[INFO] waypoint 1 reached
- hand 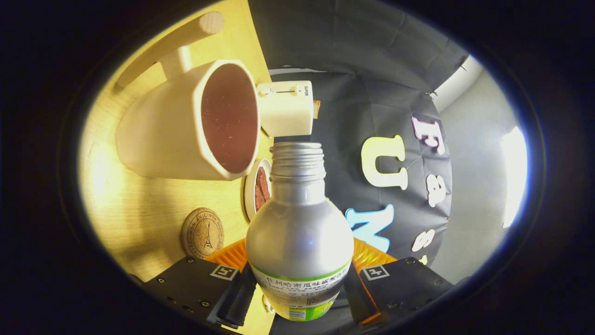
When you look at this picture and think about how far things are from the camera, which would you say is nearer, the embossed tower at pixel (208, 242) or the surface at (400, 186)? The embossed tower at pixel (208, 242)
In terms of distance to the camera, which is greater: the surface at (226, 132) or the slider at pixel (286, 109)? The slider at pixel (286, 109)
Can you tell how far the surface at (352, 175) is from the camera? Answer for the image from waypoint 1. 0.689 m
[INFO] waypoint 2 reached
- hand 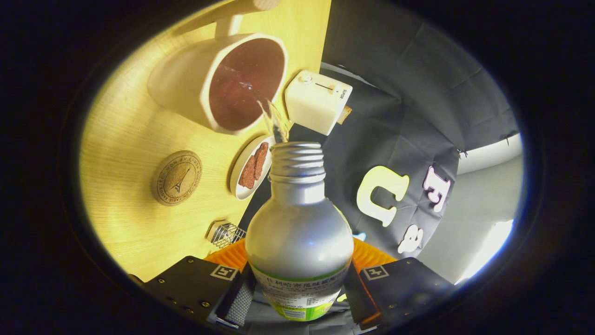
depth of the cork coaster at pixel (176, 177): 0.162 m
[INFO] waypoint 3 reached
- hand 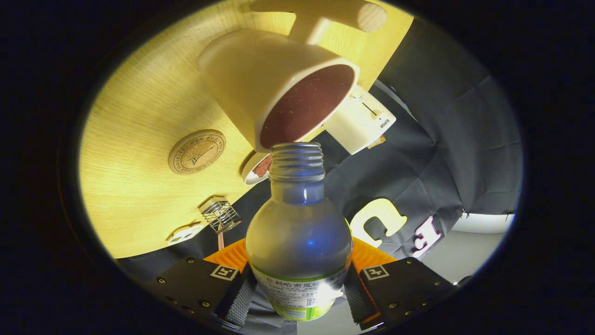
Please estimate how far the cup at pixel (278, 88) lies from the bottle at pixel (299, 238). 0.074 m
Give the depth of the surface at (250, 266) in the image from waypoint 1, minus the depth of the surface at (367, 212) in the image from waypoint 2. -0.611 m
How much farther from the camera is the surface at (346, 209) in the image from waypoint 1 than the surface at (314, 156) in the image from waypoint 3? 0.591 m
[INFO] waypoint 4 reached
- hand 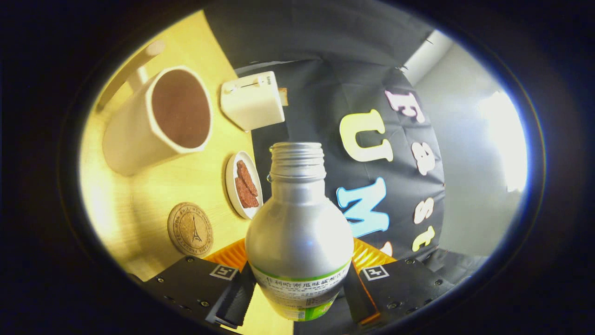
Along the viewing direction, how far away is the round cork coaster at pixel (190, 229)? 0.163 m
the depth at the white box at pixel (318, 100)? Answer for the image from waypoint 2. 0.327 m
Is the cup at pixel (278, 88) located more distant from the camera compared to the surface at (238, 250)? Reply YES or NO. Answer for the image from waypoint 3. NO
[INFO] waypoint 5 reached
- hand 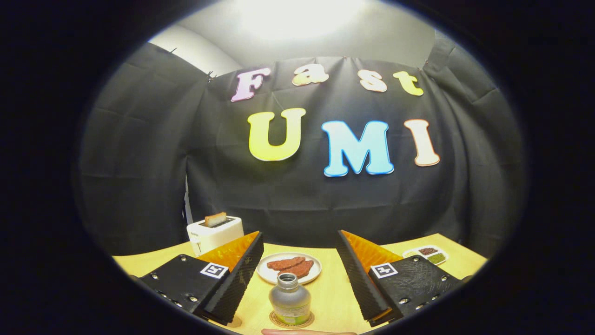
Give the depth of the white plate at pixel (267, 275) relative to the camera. 0.333 m
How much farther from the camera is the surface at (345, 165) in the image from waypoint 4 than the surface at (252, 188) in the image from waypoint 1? 0.395 m
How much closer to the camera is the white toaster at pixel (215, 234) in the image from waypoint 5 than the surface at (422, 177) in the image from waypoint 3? 0.327 m
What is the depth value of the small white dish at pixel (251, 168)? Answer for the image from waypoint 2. 0.383 m
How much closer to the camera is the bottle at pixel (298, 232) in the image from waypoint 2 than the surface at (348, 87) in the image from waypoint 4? 0.672 m
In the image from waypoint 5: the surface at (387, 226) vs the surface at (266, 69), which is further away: The surface at (266, 69)
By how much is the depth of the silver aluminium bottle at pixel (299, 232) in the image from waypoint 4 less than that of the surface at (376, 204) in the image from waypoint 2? 0.635 m
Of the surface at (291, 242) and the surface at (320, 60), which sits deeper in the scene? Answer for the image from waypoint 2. The surface at (320, 60)
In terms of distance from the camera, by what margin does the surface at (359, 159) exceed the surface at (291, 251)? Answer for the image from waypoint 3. 0.625 m
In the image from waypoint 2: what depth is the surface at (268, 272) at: 0.067 m
